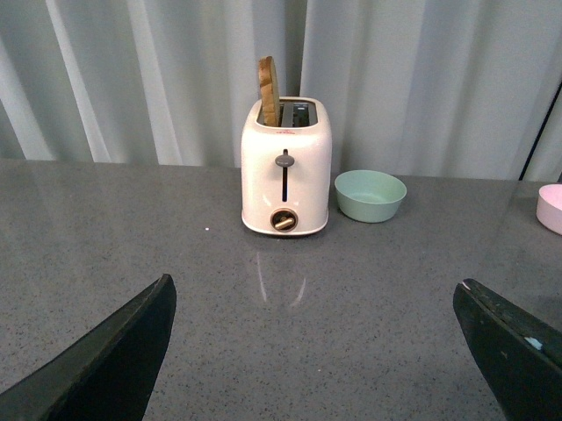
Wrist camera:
### how far left or right do the fingers have to go to be in line with the toaster near (285, 162)
Answer in a sentence.
That's 2 millimetres left.

